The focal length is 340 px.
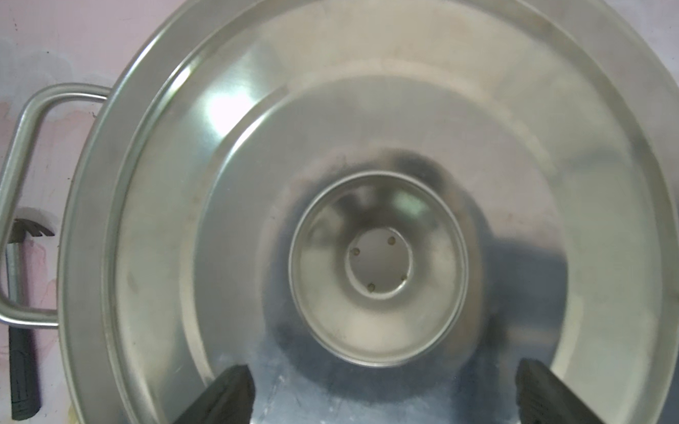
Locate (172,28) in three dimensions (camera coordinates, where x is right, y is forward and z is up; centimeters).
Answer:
(-7.2, 15.5, 7.5)

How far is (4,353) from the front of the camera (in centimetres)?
37.4

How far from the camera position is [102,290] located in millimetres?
163

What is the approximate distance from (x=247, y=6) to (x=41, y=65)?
0.352 metres

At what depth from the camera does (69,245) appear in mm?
161

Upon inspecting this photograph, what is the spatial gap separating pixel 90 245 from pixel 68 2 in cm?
34.5

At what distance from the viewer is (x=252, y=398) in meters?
0.110

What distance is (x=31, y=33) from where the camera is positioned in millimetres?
380

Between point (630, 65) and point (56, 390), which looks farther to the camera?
point (56, 390)

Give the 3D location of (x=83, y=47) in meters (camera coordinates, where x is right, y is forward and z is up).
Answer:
(-0.254, 0.369, 0.156)

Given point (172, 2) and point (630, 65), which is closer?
point (630, 65)

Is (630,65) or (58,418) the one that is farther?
(58,418)

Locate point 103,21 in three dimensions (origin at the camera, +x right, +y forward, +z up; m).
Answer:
(-0.235, 0.365, 0.181)

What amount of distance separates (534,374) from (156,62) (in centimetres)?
17.9

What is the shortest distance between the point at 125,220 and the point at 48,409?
1.015ft

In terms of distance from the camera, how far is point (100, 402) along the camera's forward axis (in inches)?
6.27

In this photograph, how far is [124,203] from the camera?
0.163m

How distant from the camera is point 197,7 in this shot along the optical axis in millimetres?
152

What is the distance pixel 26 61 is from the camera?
1.246 feet

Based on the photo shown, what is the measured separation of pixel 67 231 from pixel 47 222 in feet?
0.875

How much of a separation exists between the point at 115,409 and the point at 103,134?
4.26 inches
